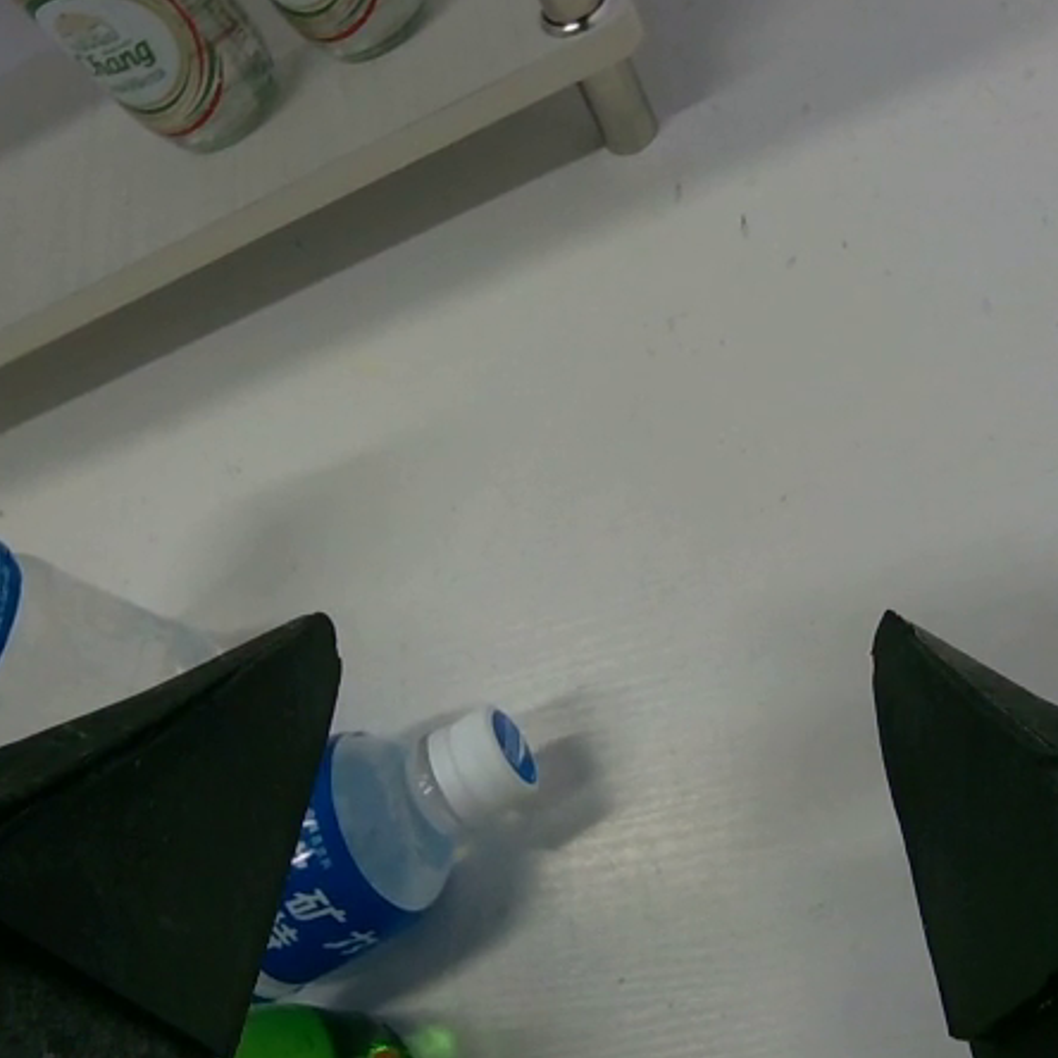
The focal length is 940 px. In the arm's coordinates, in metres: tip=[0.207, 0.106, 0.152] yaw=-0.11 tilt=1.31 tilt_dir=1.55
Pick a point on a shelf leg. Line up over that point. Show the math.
Shelf leg: pixel (618, 82)
Going straight down, the gripper lands at: (788, 787)
Error right in the image ≈ -0.045 m
Error up in the image ≈ 0.272 m
Image right, in the arm's axes = (cos(yaw), sin(yaw)) = (cos(-0.11), sin(-0.11)) = (0.994, -0.110)
Image up, in the arm's axes = (-sin(yaw), cos(yaw)) = (0.110, 0.994)
Move = error right × image right + error up × image up = -0.045 × (0.994, -0.110) + 0.272 × (0.110, 0.994) = (-0.015, 0.275) m
Target = tip + move = (0.207, 0.106) + (-0.015, 0.275) = (0.192, 0.381) m
Length of the move = √((-0.015)² + 0.275²) = 0.275 m
Lined up already (within 0.02 m)? 0.275 ≥ 0.02, so no
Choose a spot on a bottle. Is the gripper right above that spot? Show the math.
Bottle: pixel (394, 806)
Going straight down, the gripper lands at: (788, 787)
Error right in the image ≈ -0.107 m
Error up in the image ≈ -0.008 m
Image right, in the arm's axes = (cos(yaw), sin(yaw)) = (cos(-0.11), sin(-0.11)) = (0.994, -0.110)
Image up, in the arm's axes = (-sin(yaw), cos(yaw)) = (0.110, 0.994)
Move = error right × image right + error up × image up = -0.107 × (0.994, -0.110) + (-0.008) × (0.110, 0.994) = (-0.107, 0.004) m
Target = tip + move = (0.207, 0.106) + (-0.107, 0.004) = (0.100, 0.110) m
Length of the move = √((-0.107)² + 0.004²) = 0.107 m
Lined up (within 0.02 m)? 0.107 ≥ 0.02, so no
